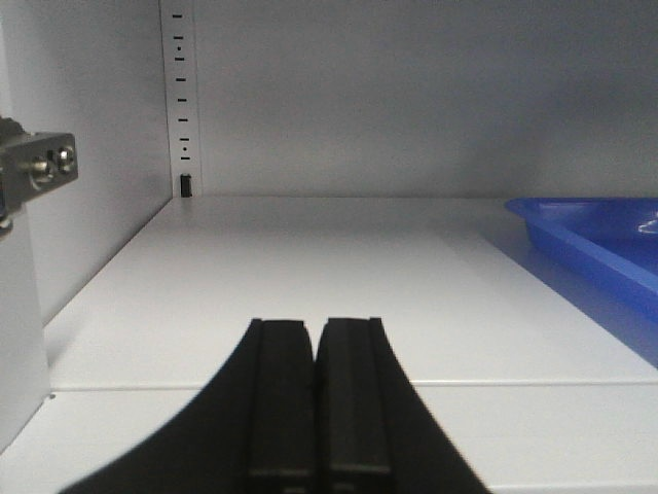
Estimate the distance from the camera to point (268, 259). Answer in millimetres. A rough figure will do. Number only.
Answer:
357
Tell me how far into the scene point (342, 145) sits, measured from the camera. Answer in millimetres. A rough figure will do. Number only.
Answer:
543
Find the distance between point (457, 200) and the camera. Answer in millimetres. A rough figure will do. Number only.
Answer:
548
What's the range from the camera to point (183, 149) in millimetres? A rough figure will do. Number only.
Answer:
528
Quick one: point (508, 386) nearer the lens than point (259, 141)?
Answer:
Yes.
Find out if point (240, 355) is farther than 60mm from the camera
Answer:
Yes.
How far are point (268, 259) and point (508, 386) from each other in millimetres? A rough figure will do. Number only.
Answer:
188
